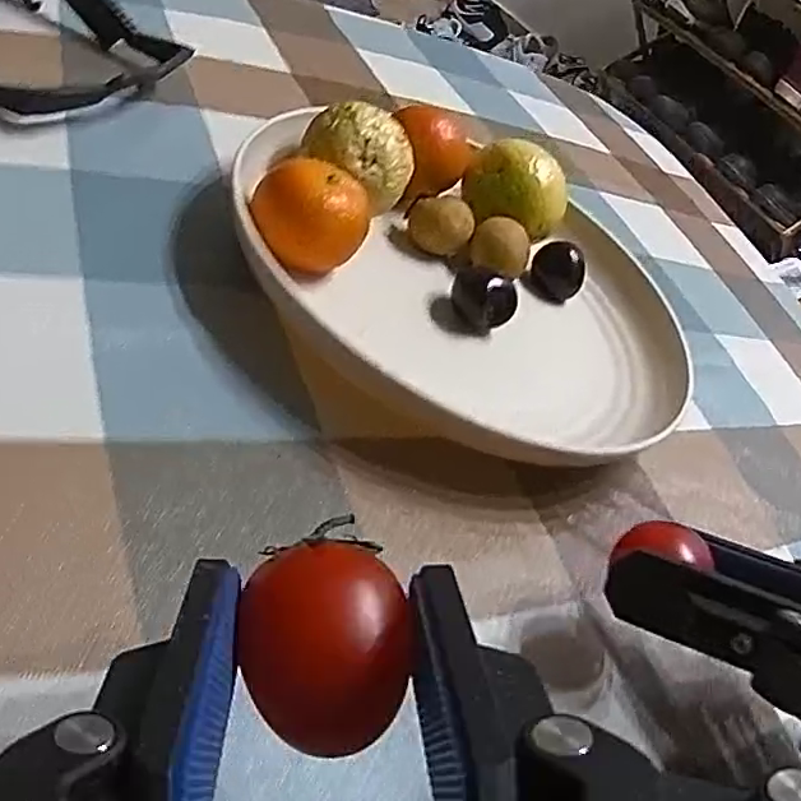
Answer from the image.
Q: Estimate the camera's range to the smooth yellow-green fruit near 518,183. Reply in plain English.
A: 32.5 cm from the camera.
Q: How much jaw opening does the smooth yellow-green fruit near 518,183 require? Reply in plain English.
A: Approximately 4.5 cm.
Q: Who's closer to the camera, the cream plate near 574,384 or the red tomato near 319,609? Reply in plain English.
A: Closer: the red tomato
